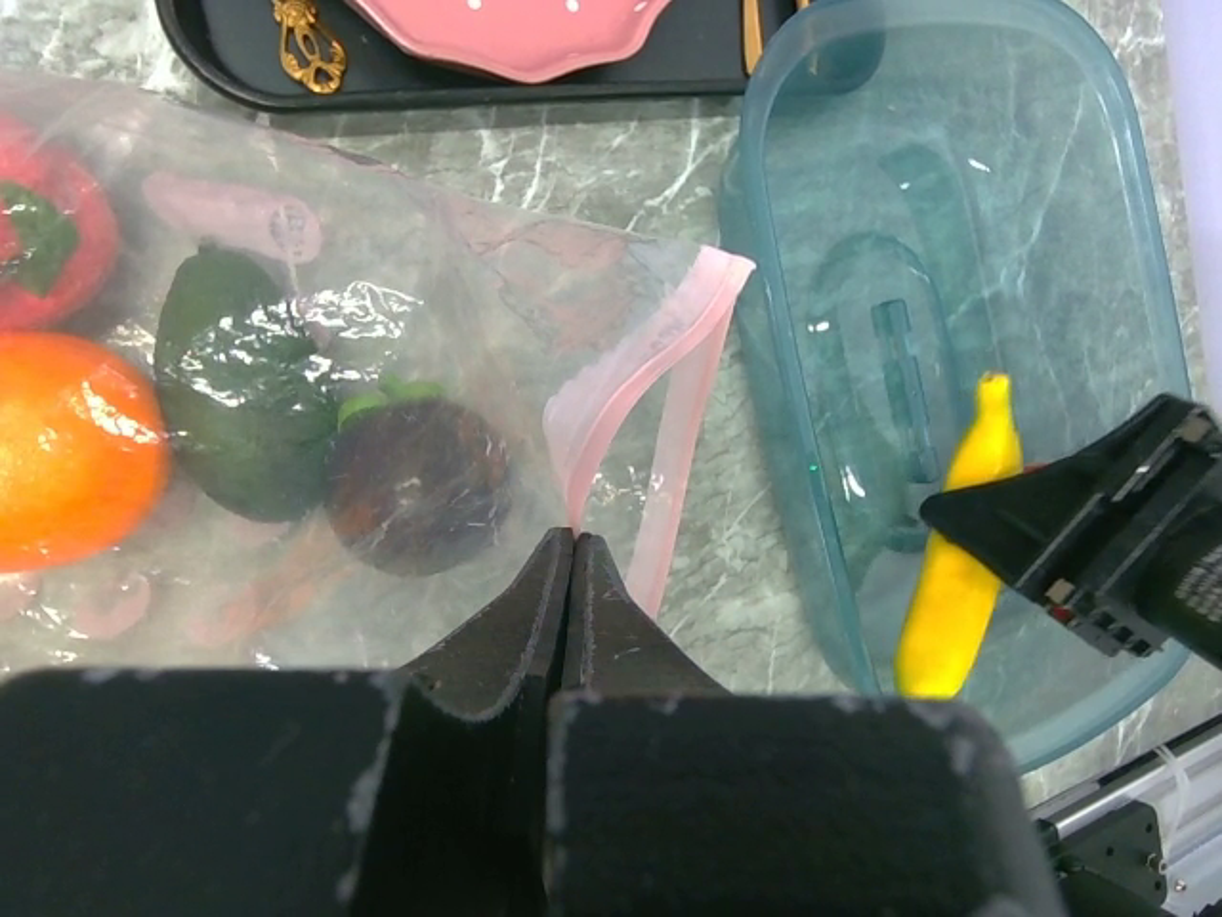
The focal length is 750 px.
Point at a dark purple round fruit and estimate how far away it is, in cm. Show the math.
Location: (417, 480)
Edges: (325, 487), (508, 487)
Size in pixels = 508 - 325 = 183 px
Real size ≈ 7.6 cm
Distance = focal length * real size / size in pixels = 750 * 7.6 / 183 = 31.1 cm
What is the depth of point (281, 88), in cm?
30.2
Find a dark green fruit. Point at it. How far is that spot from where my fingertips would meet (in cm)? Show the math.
Where the fingertips would meet: pixel (578, 552), depth ≈ 14.9 cm
Dark green fruit: pixel (239, 373), depth ≈ 27.6 cm
Forward = object depth - fingertip depth = 27.6 - 14.9 = 12.7 cm
Right of the fingertips ≈ -13.1 cm
Down from the fingertips ≈ -5.1 cm
Straight-line distance = sqrt(forward^2 + right^2 + down^2) = sqrt(12.7^2 + (-13.1)^2 + (-5.1)^2) = 18.9 cm
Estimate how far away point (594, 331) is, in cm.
34.7
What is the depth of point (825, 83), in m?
0.368
